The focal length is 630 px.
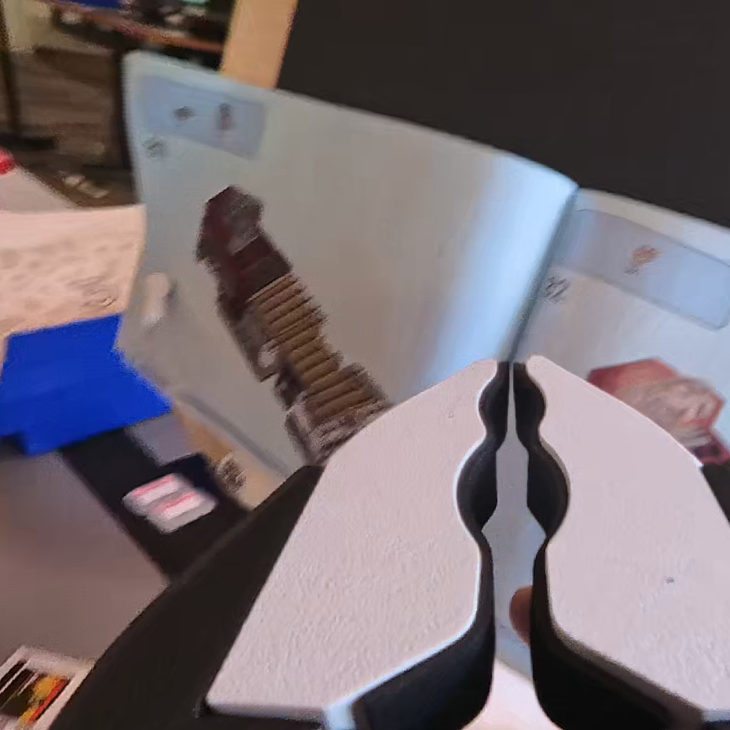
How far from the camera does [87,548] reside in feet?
1.414

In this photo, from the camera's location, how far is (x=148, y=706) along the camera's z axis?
0.224 ft

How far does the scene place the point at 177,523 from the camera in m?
0.452

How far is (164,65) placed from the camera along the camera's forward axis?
10.37 inches

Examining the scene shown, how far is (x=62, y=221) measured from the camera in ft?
2.145

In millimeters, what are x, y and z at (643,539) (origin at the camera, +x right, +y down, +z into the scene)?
(37, 23, 75)

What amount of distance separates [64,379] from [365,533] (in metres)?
0.448

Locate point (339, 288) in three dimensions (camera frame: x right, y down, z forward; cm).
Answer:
(-0.5, -2.4, 21.6)

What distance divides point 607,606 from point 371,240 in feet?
0.513

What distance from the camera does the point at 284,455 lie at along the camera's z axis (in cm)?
23.2

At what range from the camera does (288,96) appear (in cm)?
23.4

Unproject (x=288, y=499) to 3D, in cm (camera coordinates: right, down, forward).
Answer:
(-0.9, 1.9, 9.4)

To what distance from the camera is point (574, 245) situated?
0.173m

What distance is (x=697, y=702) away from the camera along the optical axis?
2.18 inches
